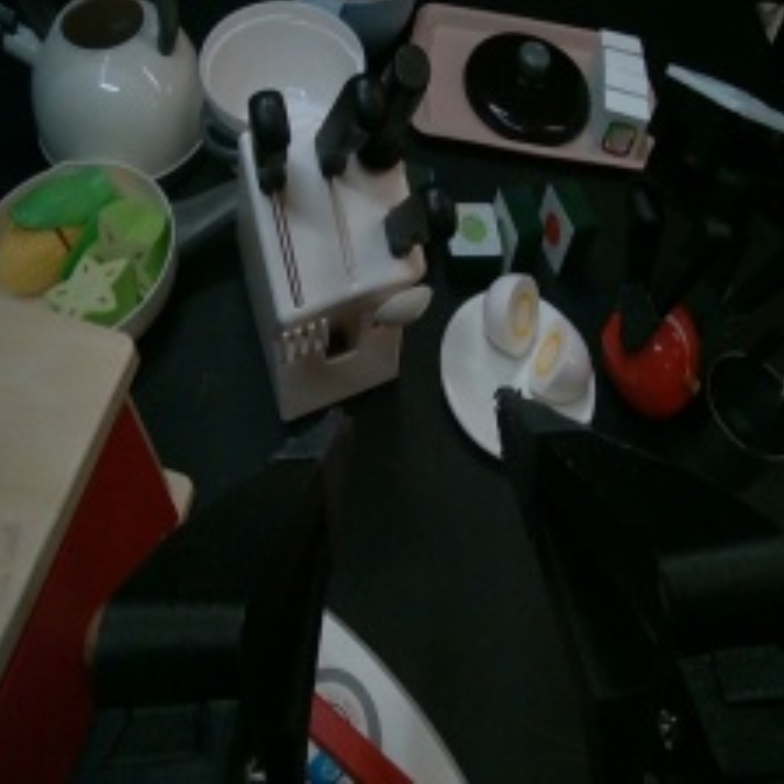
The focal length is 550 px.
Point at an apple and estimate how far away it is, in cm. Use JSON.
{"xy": [659, 379], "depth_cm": 32.4}
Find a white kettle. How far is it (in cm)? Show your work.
Pixel: (117, 71)
Endpoints: (33, 70), (176, 4)
Size in the image = √((176 - 33)² + (70 - 4)²) = 157 px
Real size ≈ 10.9 cm
Distance = focal length × real size / size in the image = 550 × 10.9 / 157 = 38.2 cm
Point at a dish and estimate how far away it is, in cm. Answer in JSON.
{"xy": [474, 372], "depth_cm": 34.6}
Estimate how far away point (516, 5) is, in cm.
58.1
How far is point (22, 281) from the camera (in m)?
0.337
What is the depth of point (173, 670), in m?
0.068
